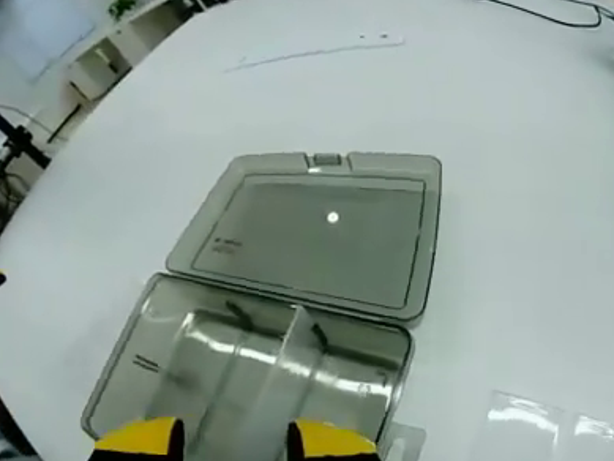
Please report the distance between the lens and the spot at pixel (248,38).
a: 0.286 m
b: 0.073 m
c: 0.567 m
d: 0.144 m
c
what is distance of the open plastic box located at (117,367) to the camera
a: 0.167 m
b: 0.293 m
a
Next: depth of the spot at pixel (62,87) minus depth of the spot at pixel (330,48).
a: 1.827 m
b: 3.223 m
b
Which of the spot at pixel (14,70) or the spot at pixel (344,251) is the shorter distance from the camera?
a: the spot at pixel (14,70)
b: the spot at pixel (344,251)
b
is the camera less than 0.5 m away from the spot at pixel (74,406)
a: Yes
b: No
a
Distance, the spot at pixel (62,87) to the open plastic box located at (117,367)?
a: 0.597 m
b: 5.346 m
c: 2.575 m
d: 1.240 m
b
